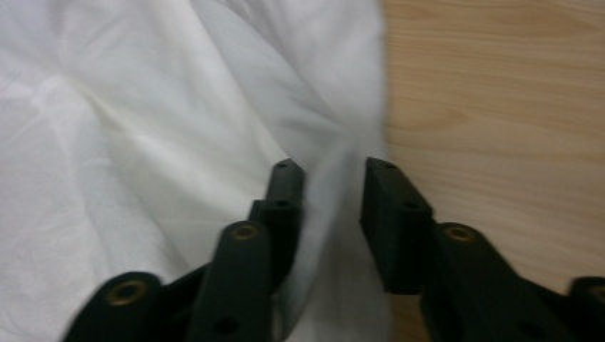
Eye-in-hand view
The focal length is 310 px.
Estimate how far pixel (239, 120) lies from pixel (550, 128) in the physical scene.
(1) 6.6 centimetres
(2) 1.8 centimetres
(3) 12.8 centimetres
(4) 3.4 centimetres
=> 3
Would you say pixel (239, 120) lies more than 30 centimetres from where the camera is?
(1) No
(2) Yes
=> 1
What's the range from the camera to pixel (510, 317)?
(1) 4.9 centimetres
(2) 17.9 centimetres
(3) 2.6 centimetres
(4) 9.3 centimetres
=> 1
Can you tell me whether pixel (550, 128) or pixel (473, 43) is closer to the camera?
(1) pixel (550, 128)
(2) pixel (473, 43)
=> 1
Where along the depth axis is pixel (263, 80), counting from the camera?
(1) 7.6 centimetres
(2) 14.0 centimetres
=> 2
